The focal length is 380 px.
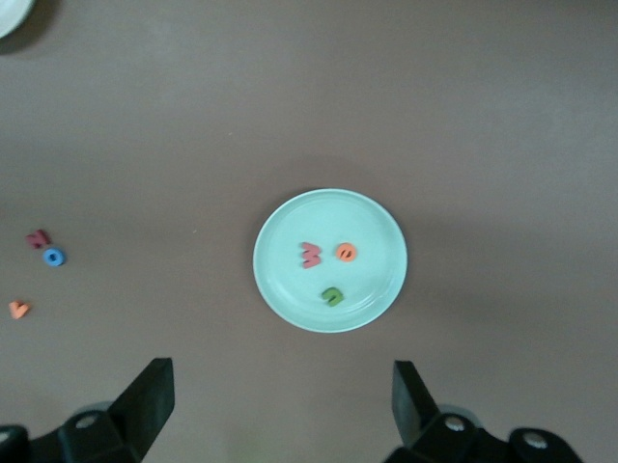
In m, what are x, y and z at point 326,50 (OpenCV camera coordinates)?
(0.018, -0.216, 0.439)

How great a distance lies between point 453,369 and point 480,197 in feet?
0.85

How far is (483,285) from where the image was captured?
512mm

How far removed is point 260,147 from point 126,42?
0.656 feet

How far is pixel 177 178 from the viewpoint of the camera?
1.594 ft

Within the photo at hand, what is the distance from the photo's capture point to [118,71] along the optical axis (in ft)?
1.49

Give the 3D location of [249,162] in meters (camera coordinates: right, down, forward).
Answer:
(-0.079, -0.090, 0.477)

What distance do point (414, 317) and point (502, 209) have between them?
187 mm

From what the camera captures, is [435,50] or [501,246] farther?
[501,246]

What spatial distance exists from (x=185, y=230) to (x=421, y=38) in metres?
0.38

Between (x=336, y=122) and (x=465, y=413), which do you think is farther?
(x=465, y=413)

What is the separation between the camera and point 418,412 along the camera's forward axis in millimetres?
114

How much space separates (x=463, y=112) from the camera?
1.484ft

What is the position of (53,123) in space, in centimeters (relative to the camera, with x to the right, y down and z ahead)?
(-32.9, -13.9, 47.2)

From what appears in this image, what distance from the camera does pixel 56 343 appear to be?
1.838 feet

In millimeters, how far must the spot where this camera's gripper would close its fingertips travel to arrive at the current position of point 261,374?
432

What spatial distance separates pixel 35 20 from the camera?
17.37 inches

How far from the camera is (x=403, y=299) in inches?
20.53

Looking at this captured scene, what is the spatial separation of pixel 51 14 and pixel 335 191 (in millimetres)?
396

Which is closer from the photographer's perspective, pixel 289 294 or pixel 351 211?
pixel 351 211

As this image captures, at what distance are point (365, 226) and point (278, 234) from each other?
114 mm

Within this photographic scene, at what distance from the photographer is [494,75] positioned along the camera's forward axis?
440mm

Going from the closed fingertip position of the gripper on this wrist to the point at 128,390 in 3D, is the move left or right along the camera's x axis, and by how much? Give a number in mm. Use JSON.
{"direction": "left", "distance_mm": 50}

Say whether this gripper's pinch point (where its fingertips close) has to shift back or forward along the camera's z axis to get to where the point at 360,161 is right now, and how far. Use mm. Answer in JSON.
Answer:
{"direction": "forward", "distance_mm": 309}

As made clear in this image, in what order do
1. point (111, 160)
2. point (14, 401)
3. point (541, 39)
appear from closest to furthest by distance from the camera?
point (541, 39) < point (111, 160) < point (14, 401)

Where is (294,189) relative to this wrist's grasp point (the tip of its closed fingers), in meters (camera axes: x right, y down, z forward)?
(-0.012, -0.116, 0.321)

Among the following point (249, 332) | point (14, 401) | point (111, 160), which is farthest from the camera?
point (14, 401)
